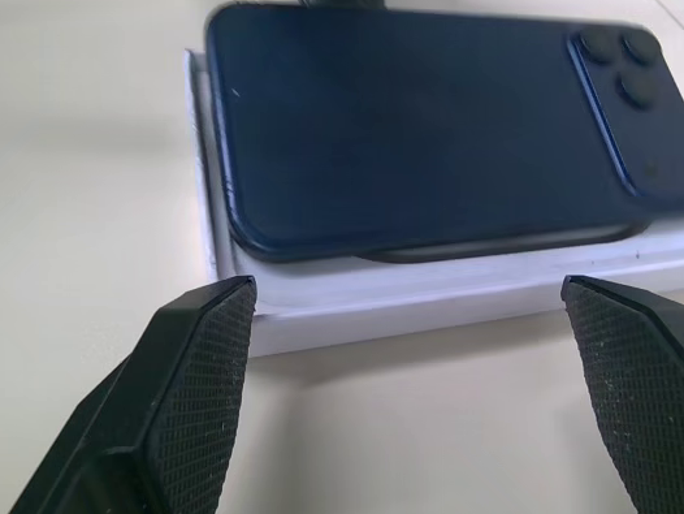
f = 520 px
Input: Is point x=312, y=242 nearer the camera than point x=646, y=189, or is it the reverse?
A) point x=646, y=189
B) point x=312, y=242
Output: B
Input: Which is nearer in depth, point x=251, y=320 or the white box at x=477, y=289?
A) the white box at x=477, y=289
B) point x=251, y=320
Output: B
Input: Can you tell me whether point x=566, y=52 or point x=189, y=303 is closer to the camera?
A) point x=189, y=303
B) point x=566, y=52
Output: A
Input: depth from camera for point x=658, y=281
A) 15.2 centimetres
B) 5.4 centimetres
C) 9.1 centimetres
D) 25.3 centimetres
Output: A
